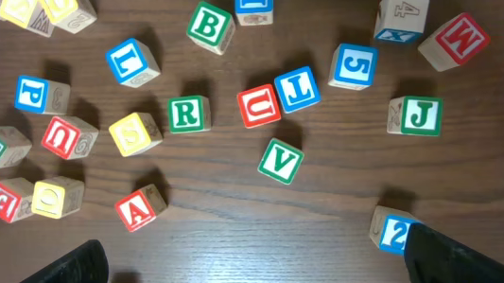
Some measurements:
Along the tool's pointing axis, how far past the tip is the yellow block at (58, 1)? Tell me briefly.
About 0.221 meters.
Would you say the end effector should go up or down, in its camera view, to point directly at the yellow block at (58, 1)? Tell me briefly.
Move the hand up.
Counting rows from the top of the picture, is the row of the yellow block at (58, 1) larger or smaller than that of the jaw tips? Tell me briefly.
The row number is smaller for the yellow block at (58, 1).
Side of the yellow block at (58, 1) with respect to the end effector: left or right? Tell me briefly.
Pretty sure it's left.
